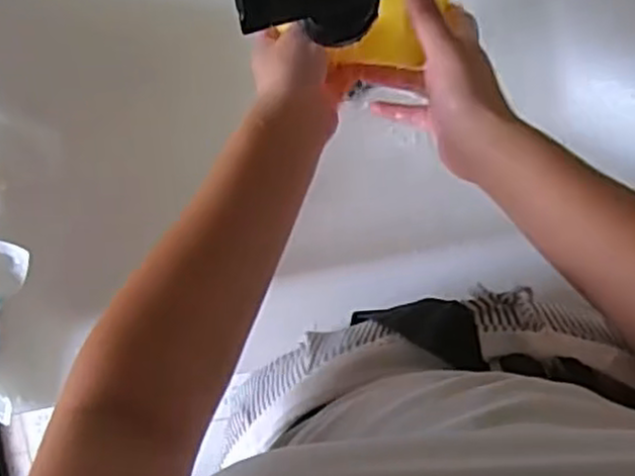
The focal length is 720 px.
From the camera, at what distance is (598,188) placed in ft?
1.351

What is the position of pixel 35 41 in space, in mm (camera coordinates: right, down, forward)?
(-235, -163, 589)

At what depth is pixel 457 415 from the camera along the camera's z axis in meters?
0.310

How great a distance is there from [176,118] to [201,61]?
6.4 centimetres

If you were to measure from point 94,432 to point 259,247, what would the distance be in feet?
0.502

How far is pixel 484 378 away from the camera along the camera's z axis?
0.349 m

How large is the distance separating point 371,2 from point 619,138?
0.309m

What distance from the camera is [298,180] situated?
446 mm

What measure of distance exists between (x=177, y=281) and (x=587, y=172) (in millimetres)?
233

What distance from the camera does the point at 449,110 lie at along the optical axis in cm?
46.8

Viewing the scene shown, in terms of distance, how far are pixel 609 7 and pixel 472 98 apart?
24.7cm

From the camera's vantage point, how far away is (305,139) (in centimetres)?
45.3

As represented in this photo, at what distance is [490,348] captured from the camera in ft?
1.305

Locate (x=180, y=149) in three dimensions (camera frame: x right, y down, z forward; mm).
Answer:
(-137, -87, 707)

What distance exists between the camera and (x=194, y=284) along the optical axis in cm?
37.1

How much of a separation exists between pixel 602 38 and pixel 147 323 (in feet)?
1.567

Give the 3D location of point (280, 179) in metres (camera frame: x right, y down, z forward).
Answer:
(-0.024, -0.034, 0.435)

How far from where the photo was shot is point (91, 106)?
0.632 meters
